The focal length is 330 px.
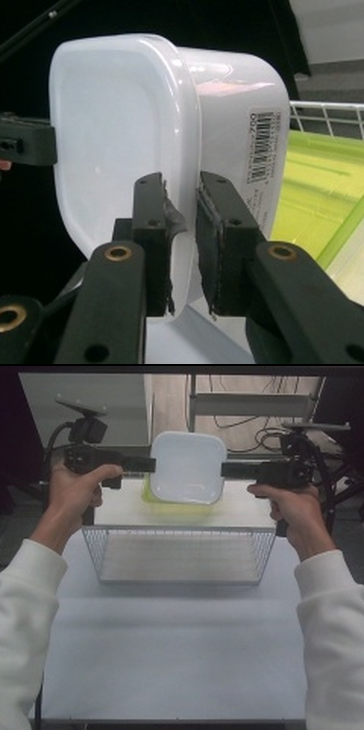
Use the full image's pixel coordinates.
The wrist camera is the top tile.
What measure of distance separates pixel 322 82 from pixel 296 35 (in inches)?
12.01

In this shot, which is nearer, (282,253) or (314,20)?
(282,253)

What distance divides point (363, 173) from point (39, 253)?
3.993ft

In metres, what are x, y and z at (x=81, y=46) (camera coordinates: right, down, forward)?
(-0.050, -0.067, 0.157)

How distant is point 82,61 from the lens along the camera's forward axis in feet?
0.521

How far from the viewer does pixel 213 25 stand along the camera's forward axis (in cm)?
143.2

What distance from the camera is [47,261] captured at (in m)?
1.247

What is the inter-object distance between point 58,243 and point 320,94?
5.090ft

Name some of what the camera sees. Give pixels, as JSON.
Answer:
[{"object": "barcode label", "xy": [261, 149]}]

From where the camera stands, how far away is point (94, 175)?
17.6 cm

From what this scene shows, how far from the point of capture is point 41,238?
3.913 ft

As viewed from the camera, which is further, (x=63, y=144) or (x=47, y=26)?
(x=47, y=26)

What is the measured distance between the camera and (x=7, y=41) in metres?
0.997

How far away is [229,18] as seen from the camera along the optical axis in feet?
4.742

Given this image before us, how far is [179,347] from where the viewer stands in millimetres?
449

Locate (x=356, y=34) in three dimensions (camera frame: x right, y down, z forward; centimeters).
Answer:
(91.3, -77.7, 180.7)

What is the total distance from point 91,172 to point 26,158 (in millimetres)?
47
